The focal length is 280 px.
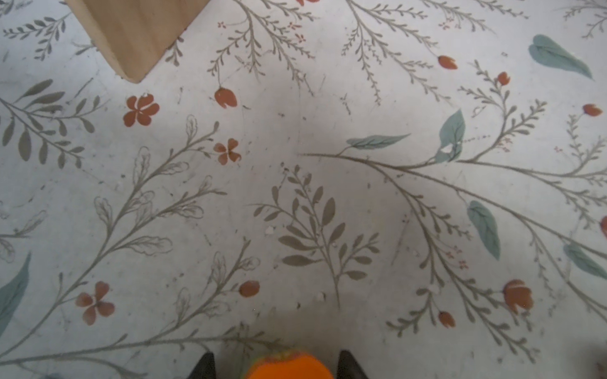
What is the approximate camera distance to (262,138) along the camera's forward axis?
0.126 m

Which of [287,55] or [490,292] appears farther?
[287,55]

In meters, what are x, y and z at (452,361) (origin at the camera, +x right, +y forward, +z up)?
(0.054, 0.104, -0.059)

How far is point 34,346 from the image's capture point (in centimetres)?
8.8

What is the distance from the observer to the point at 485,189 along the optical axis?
130 mm

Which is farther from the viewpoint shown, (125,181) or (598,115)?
(598,115)

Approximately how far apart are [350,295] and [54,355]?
110mm

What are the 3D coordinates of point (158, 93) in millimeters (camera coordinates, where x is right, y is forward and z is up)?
(-68, 128, 42)

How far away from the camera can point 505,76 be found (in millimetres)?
153

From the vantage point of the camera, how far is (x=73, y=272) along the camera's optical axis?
9.8cm

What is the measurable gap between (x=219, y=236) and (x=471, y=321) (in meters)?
0.101

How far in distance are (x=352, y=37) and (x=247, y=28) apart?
0.054 metres

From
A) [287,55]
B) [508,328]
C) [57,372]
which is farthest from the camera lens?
[287,55]

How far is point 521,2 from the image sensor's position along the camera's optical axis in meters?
0.172

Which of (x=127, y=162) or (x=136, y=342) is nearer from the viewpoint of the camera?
(x=136, y=342)

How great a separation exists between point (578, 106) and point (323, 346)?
0.161m

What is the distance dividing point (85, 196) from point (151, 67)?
6.5 cm

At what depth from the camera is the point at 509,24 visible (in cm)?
16.5

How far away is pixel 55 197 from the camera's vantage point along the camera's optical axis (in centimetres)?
10.6

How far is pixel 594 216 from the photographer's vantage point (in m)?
0.132

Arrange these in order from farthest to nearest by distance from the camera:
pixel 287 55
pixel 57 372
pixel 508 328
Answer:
pixel 287 55, pixel 508 328, pixel 57 372

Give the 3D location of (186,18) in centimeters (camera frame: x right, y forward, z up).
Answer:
(-5.9, 14.0, 8.0)

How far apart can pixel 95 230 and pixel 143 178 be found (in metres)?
0.027
